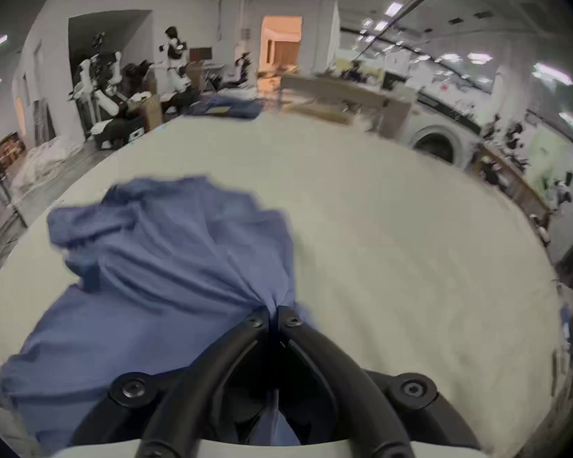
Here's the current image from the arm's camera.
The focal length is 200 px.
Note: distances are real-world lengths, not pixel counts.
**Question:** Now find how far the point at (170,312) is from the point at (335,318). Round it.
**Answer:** 17 centimetres

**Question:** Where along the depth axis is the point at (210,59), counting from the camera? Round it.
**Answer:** 334 centimetres

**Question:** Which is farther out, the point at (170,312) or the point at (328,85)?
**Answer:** the point at (328,85)

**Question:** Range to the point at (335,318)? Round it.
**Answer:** 20 centimetres

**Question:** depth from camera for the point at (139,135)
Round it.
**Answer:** 170 centimetres

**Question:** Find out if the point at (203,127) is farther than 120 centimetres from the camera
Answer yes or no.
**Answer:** no

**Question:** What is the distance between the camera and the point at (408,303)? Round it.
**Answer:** 23 centimetres

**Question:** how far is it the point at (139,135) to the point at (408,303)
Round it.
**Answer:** 269 centimetres

